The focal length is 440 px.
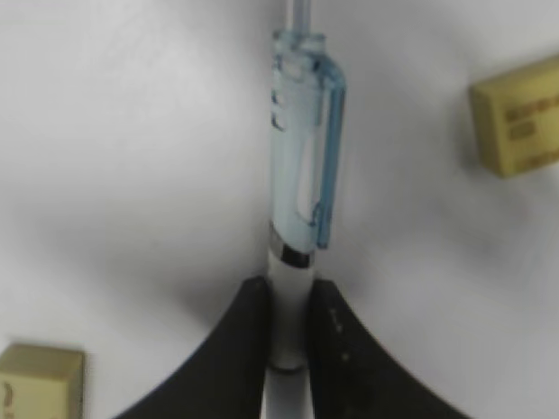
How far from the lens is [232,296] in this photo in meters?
0.126

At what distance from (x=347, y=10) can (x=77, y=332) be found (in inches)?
4.42

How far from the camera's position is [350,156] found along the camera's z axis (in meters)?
0.110

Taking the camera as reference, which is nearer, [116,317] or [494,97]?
[494,97]

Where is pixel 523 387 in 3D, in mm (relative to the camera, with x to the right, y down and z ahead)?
(77, 57, 144)

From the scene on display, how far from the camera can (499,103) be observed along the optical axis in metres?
0.096

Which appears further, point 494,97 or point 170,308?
point 170,308

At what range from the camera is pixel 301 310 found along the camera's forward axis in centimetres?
11.0

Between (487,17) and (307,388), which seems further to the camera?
(307,388)

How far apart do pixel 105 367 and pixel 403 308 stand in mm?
90

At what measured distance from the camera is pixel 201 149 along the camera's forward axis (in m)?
0.108

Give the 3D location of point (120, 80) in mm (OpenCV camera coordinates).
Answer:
(-36, -29, 100)

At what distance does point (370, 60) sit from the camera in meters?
0.100

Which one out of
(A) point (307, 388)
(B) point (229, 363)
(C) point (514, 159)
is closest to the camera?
(B) point (229, 363)

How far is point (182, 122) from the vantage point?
105mm

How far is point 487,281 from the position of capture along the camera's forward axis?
0.127 m

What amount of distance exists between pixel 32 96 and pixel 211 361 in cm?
7.2

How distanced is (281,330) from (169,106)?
6.1 centimetres

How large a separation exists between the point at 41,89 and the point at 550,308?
0.147 meters

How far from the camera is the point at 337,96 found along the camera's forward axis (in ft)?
0.331

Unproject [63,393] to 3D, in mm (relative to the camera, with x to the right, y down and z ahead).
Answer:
(-59, 51, 125)

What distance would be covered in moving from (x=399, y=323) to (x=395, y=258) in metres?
0.023

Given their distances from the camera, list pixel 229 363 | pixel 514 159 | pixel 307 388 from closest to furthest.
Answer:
pixel 229 363
pixel 514 159
pixel 307 388
